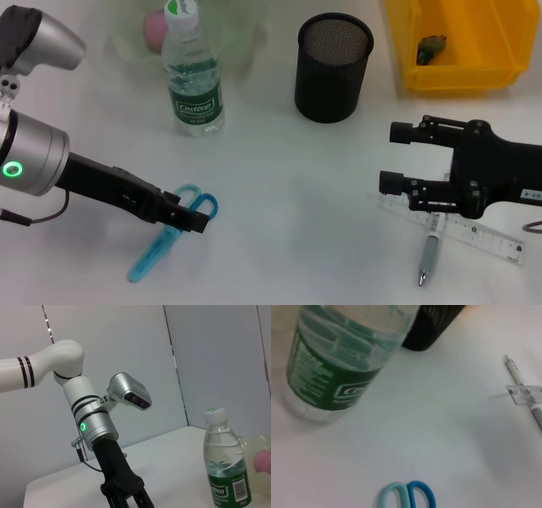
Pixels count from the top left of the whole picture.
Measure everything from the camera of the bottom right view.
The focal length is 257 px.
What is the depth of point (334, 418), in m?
0.207
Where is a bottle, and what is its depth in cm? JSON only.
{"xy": [334, 360], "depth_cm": 14.3}
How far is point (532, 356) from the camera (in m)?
0.465
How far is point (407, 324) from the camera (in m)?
0.140
